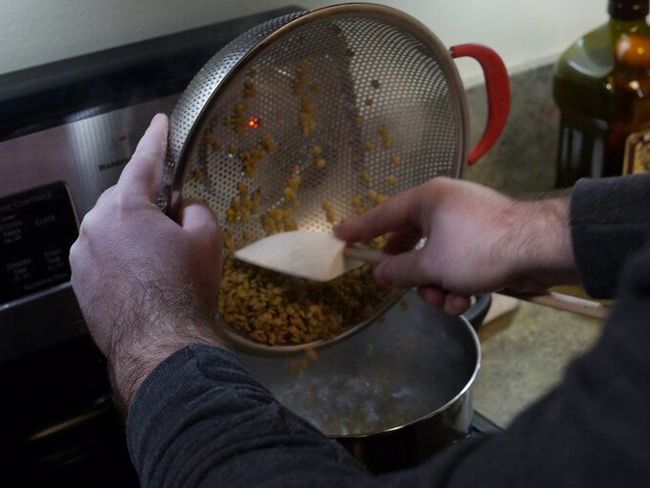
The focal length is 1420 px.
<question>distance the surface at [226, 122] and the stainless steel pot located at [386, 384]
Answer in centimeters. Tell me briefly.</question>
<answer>The distance is about 33.3 centimeters.</answer>
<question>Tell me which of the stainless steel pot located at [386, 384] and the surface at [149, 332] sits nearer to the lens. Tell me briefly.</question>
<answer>The surface at [149, 332] is closest.</answer>
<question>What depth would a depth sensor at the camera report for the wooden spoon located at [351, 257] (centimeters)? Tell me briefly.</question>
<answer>The depth is 116.7 centimeters.</answer>
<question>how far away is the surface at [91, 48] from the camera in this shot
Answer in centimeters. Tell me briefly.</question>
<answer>I'd estimate 118.3 centimeters.</answer>
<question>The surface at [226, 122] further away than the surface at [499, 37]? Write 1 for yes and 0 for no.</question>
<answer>0</answer>
